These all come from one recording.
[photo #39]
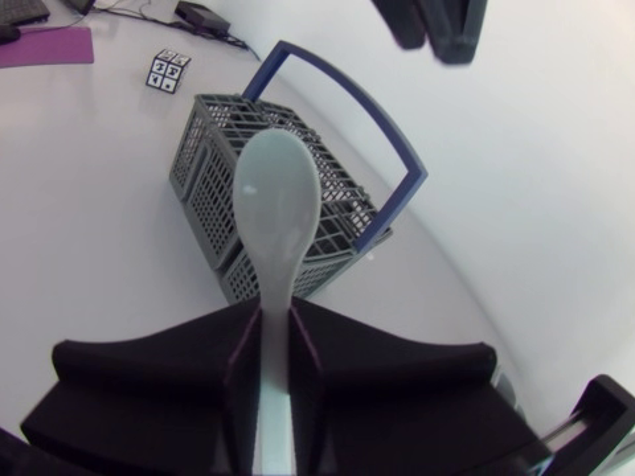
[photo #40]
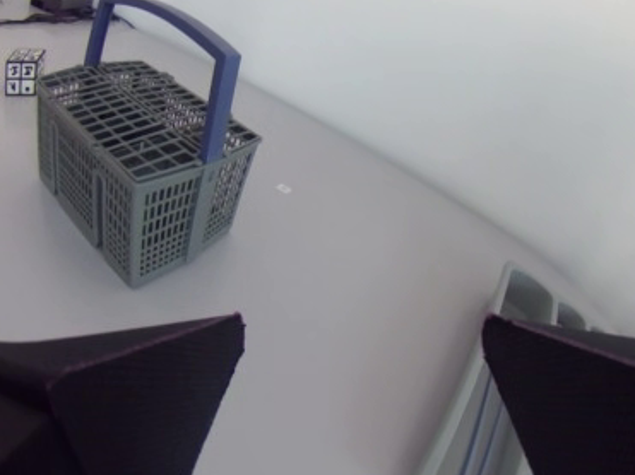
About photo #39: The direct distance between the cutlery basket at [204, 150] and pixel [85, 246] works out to 15.5 cm.
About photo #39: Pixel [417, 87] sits 62.4 cm from the camera.
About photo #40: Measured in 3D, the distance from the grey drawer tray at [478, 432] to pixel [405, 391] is 8.6 cm.
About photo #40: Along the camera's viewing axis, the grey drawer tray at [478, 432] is 31.9 cm out.
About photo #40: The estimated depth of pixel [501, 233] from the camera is 67.8 cm.
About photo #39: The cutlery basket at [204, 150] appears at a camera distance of 27.7 cm.
